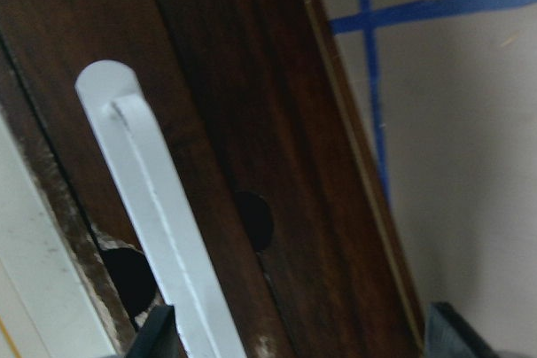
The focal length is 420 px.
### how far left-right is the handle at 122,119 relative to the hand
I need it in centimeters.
left 7.9 centimeters

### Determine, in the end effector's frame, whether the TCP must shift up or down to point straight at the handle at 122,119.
up

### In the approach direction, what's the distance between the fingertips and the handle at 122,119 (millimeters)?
approximately 42 millimeters

